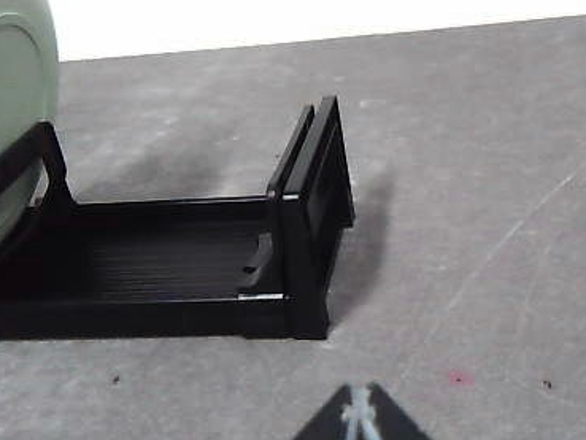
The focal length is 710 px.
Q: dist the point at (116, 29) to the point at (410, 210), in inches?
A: 20.0 inches
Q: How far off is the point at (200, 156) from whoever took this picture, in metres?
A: 0.558 metres
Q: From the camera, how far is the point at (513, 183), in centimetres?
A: 44.0 centimetres
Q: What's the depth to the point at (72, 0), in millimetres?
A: 814 millimetres
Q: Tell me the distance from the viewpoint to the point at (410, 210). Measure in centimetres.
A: 43.4 centimetres
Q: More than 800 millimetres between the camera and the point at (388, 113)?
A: No
